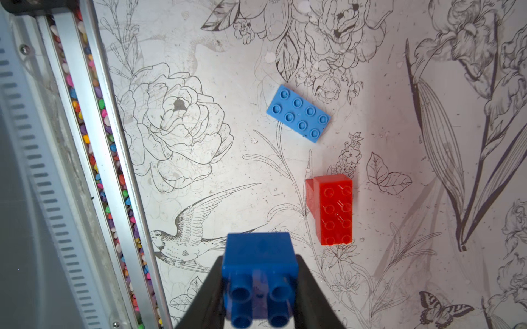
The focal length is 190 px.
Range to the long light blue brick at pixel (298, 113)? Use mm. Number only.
198
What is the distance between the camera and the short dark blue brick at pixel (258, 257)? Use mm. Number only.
81
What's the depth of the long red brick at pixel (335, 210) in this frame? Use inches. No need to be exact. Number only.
7
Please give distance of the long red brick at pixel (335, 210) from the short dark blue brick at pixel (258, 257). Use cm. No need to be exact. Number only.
12
